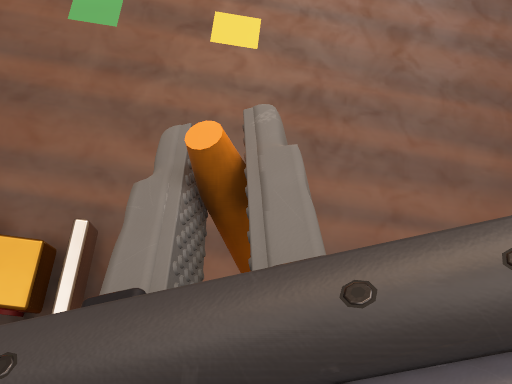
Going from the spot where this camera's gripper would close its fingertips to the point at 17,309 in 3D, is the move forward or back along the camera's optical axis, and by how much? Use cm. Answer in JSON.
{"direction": "forward", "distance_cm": 16.9}

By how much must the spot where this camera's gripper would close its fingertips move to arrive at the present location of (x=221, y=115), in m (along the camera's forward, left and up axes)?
(0.264, 0.020, 0.051)

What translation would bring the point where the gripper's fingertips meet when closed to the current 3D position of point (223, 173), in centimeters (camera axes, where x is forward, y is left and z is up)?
(-3.2, -0.1, -1.1)

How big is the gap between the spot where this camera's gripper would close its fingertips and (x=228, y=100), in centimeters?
27.8

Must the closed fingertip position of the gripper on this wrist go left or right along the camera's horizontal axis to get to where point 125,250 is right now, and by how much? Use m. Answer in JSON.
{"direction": "left", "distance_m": 0.018}

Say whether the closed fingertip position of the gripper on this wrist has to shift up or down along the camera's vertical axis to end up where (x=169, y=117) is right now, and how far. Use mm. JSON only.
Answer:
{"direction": "up", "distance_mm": 48}

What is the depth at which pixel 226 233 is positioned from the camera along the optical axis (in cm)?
14.3

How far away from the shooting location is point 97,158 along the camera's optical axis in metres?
0.40

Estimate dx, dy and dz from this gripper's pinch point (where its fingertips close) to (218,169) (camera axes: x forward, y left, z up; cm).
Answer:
(-3.3, 0.0, -1.0)

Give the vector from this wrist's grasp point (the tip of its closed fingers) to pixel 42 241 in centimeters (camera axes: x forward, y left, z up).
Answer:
(18.5, 14.2, -5.1)

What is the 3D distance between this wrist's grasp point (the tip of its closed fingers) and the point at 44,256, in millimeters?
245

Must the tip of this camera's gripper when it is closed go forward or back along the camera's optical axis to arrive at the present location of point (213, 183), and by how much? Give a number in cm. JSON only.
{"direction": "back", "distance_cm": 3.0}

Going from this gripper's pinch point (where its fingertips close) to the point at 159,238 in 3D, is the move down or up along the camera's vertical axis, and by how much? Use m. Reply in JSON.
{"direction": "down", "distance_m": 0.026}

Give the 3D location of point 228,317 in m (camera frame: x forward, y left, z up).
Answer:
(0.064, 0.004, -0.017)

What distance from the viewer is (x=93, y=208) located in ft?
1.25

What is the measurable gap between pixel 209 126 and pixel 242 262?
5.4 cm

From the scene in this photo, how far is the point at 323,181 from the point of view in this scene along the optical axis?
0.41m

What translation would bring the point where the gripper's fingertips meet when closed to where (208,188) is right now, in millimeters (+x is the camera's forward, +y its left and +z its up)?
(-28, 3, -15)
